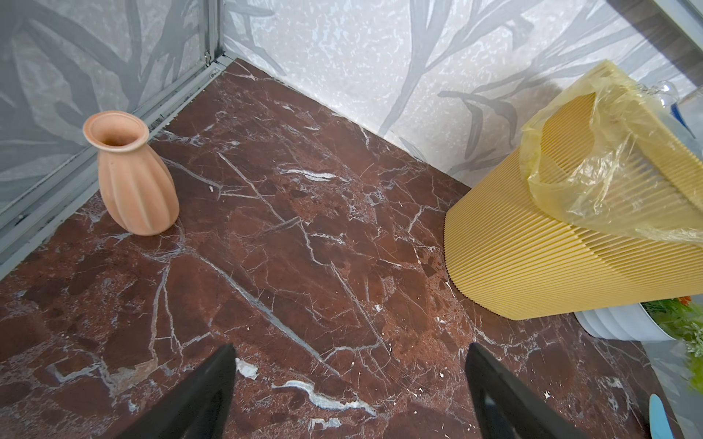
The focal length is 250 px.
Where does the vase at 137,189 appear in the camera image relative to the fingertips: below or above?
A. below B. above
B
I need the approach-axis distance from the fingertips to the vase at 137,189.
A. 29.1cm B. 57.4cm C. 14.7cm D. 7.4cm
C
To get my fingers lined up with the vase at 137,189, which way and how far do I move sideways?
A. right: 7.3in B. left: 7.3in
B
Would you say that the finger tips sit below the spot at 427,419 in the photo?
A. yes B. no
B
